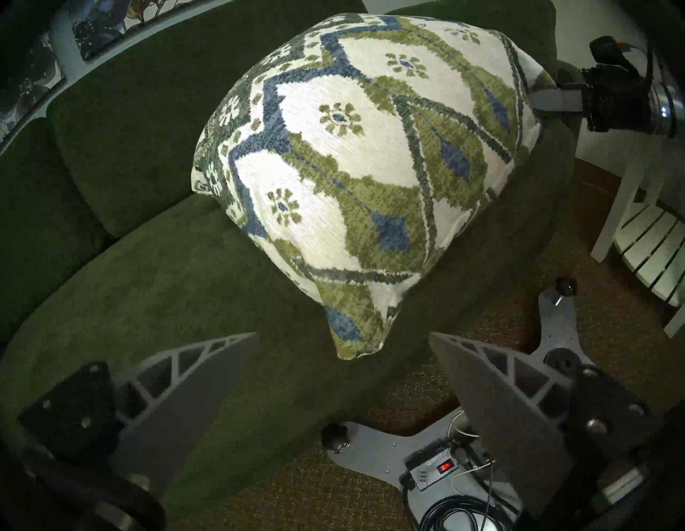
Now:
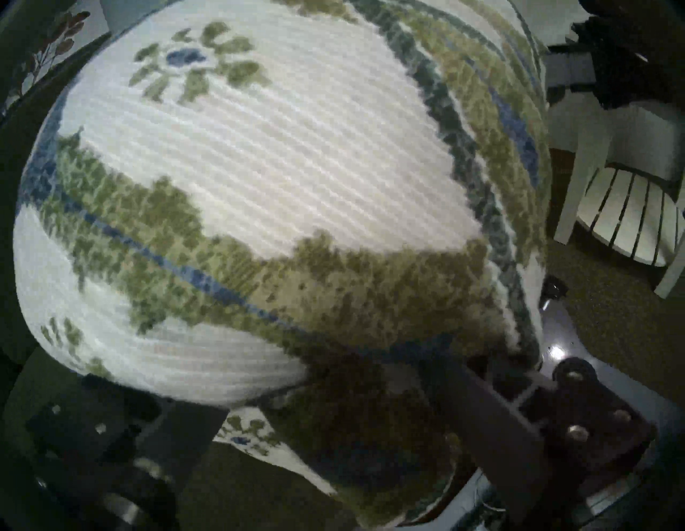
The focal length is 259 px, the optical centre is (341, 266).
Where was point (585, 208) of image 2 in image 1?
[624, 235]
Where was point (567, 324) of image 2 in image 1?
[572, 323]
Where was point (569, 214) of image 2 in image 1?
[607, 235]
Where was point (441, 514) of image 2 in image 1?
[418, 432]
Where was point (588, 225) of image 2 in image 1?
[621, 250]
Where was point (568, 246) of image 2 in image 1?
[601, 265]
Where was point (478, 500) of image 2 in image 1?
[452, 429]
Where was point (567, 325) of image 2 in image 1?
[572, 323]
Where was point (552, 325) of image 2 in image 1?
[559, 318]
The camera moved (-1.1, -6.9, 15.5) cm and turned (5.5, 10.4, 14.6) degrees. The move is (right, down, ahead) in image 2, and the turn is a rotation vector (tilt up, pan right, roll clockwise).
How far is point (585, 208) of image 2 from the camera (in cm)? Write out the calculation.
Match in image 1: (624, 235)
Lens distortion: too large to triangulate
Depth ≈ 69.5 cm
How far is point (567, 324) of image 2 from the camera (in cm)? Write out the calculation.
Match in image 1: (572, 323)
Lens distortion: too large to triangulate
Depth ≈ 52.8 cm
